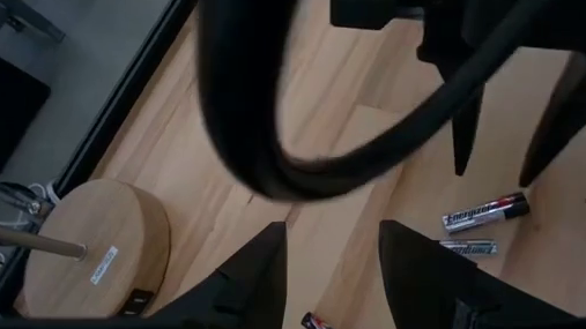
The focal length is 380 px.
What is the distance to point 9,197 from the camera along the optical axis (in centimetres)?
37.6

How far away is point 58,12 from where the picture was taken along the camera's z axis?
246.2cm

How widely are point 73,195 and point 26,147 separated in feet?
6.777

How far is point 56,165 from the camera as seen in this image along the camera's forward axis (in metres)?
1.833

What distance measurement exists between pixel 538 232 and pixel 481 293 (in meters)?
0.193

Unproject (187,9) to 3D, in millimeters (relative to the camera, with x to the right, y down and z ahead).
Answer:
(-123, -181, 441)

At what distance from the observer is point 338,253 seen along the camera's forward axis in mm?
262

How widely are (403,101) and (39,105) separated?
2366mm

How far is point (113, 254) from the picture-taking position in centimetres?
30.2

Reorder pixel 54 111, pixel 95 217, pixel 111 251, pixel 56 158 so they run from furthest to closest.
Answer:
pixel 54 111 > pixel 56 158 > pixel 95 217 > pixel 111 251

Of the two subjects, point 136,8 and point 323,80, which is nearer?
point 323,80

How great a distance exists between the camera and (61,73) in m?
2.144

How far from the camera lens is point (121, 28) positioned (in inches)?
81.34

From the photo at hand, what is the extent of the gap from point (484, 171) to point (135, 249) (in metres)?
0.264

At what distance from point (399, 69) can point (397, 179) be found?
3.70 inches

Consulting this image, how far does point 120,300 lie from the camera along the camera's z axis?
0.282m

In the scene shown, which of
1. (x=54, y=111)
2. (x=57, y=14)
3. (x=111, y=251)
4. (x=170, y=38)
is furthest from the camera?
(x=57, y=14)

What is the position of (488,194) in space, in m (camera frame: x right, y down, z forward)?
(0.125, 0.019, 0.238)

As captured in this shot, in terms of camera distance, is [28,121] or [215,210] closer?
[215,210]

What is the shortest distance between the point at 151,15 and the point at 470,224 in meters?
2.134

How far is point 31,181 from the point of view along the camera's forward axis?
186.5 centimetres

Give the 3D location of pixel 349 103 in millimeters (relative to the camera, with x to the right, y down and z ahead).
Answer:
(46, -50, 307)

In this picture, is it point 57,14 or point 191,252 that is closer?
point 191,252
